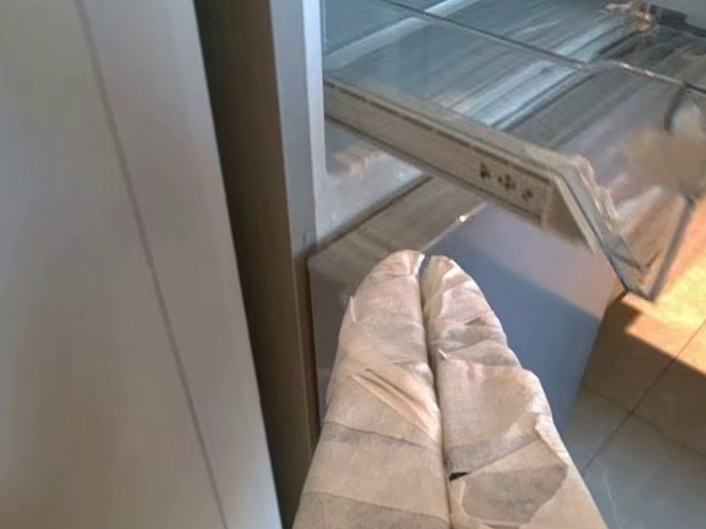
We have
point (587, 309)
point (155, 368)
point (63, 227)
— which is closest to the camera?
point (63, 227)

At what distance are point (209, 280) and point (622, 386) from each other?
1.166m

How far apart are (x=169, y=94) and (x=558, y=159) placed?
23.3 centimetres

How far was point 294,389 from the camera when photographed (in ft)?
2.041

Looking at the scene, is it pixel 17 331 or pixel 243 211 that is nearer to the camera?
pixel 17 331

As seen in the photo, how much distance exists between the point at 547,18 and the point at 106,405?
1.888ft

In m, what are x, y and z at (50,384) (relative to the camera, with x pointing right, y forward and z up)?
(-0.197, 0.445, -0.078)

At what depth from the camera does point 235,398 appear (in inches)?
23.10

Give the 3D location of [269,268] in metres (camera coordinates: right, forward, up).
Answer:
(-0.067, 0.549, -0.004)

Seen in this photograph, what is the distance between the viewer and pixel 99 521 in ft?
1.806

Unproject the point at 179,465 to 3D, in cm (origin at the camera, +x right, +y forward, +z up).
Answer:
(-14.8, 57.8, -17.2)

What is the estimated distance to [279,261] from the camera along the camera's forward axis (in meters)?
0.537

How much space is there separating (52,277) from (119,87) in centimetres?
11.7

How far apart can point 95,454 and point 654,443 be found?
1.145 meters

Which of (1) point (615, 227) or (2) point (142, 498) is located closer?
(1) point (615, 227)

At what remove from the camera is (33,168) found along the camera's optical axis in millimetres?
362

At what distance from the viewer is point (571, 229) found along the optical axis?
16.92 inches

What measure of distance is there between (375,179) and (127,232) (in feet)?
0.715

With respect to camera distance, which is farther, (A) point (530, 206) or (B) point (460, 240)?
(B) point (460, 240)

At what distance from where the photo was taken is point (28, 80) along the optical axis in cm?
33.9

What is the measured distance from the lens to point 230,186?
1.696 feet

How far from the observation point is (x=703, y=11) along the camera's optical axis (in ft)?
2.449

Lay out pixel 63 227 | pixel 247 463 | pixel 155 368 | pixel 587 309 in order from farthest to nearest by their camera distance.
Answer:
pixel 587 309 > pixel 247 463 > pixel 155 368 > pixel 63 227
